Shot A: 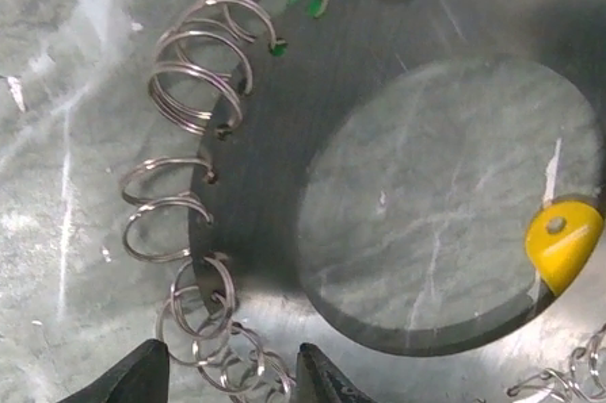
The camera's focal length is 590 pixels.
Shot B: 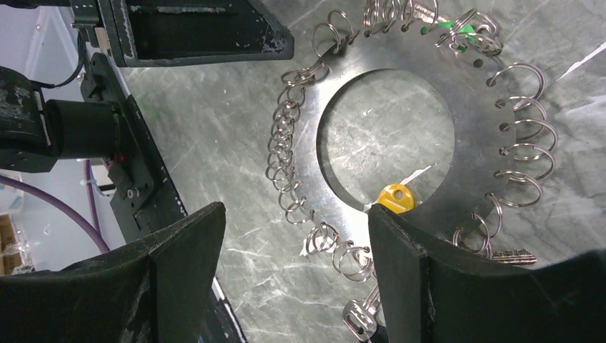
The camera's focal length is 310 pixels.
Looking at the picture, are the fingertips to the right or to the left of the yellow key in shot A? left
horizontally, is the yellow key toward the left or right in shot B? right
